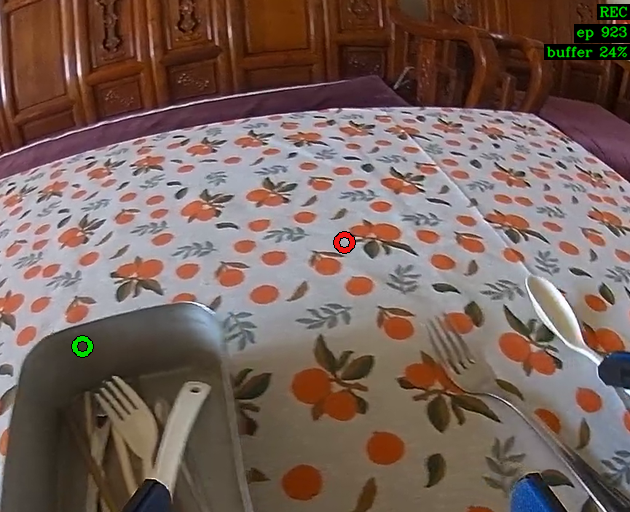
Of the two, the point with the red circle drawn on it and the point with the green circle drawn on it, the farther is the point with the red circle drawn on it.
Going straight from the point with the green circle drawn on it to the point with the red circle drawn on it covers 22.7 cm.
